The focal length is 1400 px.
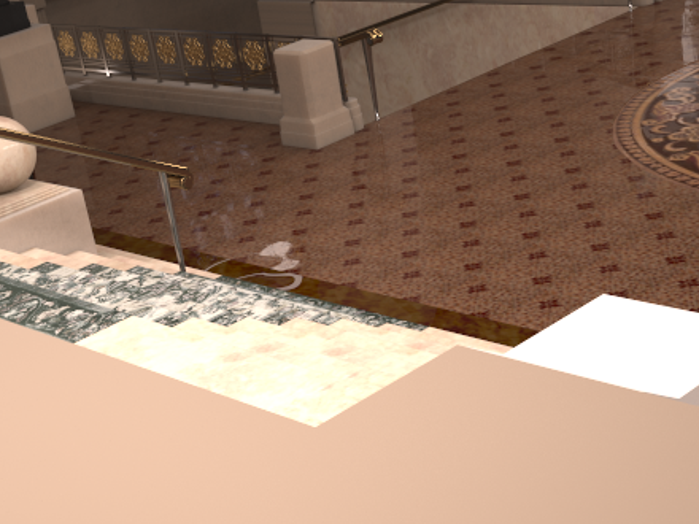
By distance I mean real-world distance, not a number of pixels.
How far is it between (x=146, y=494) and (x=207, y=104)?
911cm

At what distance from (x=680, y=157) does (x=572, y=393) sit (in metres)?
5.59

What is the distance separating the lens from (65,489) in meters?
4.80

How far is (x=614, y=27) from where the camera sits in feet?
46.3

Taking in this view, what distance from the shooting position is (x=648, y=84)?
12036mm

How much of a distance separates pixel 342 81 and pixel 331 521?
806cm

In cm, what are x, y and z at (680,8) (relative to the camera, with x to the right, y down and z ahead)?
(326, -248, 1439)

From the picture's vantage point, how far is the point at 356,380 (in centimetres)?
560

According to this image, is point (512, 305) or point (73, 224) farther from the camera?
point (73, 224)

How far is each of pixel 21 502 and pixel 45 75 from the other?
32.7 ft

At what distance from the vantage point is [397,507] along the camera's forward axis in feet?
14.3

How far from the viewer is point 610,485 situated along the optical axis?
4295 millimetres

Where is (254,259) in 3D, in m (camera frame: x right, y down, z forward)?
(-0.65, -0.01, 9.58)

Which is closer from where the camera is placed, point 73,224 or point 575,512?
point 575,512

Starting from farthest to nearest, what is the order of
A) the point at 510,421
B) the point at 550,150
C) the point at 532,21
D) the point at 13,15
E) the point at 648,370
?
the point at 532,21, the point at 13,15, the point at 550,150, the point at 648,370, the point at 510,421

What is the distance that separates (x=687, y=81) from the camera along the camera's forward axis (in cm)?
1194

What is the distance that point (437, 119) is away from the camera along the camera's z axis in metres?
12.1

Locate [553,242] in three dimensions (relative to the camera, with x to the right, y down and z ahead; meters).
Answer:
(1.29, -0.12, 8.99)

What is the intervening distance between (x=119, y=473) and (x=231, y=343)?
54.5 inches

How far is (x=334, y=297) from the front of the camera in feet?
28.5

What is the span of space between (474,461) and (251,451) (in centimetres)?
81

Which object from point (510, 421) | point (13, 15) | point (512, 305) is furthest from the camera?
point (13, 15)
